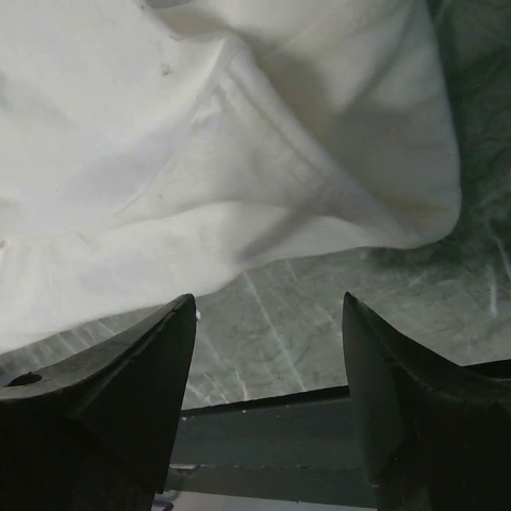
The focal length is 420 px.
Operator: How far forward of the tool tip is the white cloth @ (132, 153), along the tool axis?
Robot: Around 5.4 cm
Operator: left or right of the jaws: the white cloth
Robot: Left
